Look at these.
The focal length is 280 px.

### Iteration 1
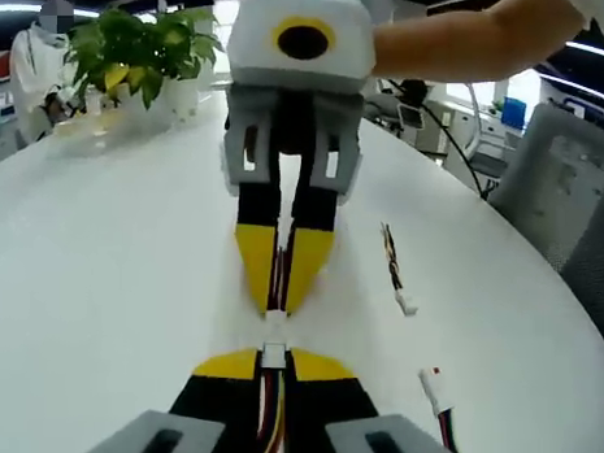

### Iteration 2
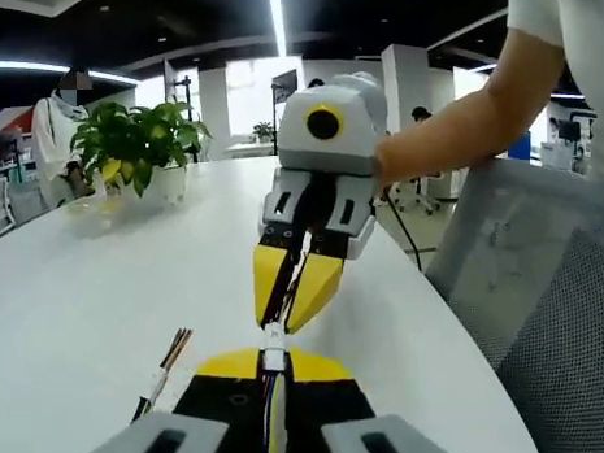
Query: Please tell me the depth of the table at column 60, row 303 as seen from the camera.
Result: About 10.1 inches
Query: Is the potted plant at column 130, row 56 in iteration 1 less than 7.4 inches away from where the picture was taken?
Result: No
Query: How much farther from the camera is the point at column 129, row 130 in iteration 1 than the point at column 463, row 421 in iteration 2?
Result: 13.4 inches
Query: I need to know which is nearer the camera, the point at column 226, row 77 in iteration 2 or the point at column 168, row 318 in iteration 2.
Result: The point at column 168, row 318 in iteration 2
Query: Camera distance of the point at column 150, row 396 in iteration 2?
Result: About 6.3 inches
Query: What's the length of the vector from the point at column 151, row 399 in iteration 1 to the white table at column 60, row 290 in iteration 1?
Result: About 4.5 inches
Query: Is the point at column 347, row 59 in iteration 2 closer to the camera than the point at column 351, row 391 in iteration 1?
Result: No
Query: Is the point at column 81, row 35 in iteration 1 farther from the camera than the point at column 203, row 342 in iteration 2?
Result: Yes
